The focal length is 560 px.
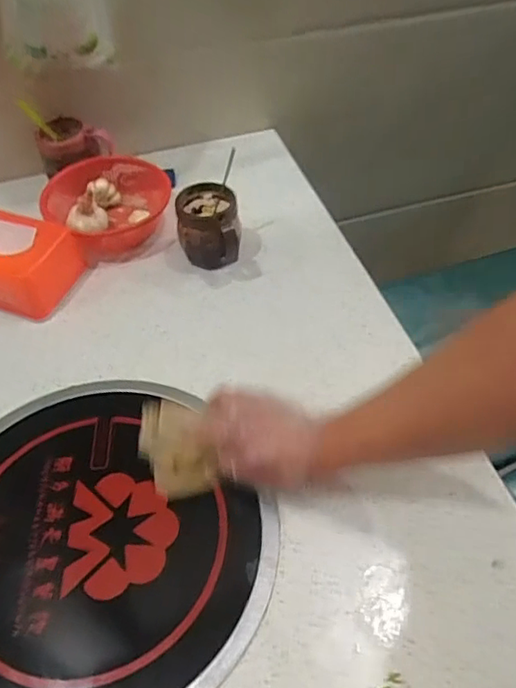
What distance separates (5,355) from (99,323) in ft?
0.377

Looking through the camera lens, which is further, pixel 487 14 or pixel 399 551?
pixel 487 14

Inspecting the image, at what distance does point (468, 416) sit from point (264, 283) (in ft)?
1.281

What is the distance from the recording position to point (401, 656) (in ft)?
1.527

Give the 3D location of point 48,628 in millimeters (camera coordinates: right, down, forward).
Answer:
(-181, 246, 479)

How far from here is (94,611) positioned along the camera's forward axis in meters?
0.487

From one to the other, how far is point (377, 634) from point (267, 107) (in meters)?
0.928

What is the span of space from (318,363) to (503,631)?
32.2cm

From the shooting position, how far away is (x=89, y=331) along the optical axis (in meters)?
0.681

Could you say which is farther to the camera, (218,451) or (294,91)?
(294,91)

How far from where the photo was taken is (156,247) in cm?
79.8

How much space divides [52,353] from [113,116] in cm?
64.6

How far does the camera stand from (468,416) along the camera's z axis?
41.3cm

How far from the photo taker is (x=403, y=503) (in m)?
0.550

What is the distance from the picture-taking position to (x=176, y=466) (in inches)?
21.94

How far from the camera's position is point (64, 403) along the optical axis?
0.627m

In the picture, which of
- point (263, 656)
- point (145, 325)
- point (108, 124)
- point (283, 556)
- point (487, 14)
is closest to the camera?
point (263, 656)

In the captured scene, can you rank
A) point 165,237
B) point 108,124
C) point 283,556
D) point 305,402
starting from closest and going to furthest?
1. point 283,556
2. point 305,402
3. point 165,237
4. point 108,124

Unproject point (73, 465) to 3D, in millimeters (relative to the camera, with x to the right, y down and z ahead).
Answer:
(-191, 126, 573)

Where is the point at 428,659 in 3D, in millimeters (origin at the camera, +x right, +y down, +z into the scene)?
(143, 264, 463)

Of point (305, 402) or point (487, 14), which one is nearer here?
point (305, 402)

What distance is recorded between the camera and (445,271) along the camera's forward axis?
127.4cm

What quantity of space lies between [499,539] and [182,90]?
896mm
